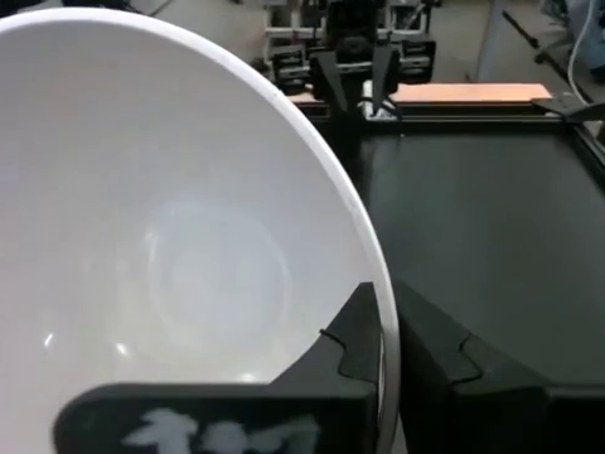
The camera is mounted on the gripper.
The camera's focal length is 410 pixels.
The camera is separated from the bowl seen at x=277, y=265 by 14 centimeters.
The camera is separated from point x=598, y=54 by 249 centimeters.
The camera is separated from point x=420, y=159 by 59 centimeters.
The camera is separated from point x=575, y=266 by 42 centimeters.
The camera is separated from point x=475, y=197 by 52 centimeters.
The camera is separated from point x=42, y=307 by 15 centimeters.
